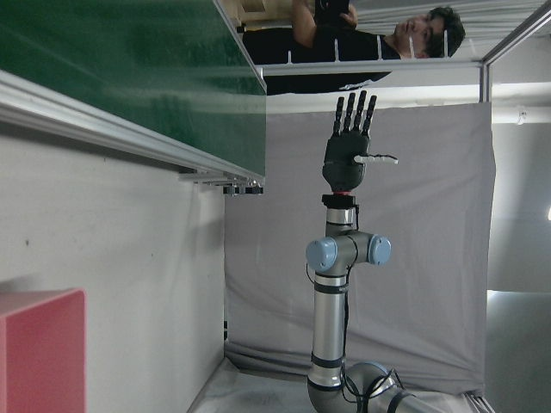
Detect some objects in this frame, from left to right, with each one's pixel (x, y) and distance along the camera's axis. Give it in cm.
1. pink box: [42, 334]; 45.2 cm
2. gray curtain: [420, 314]; 139.6 cm

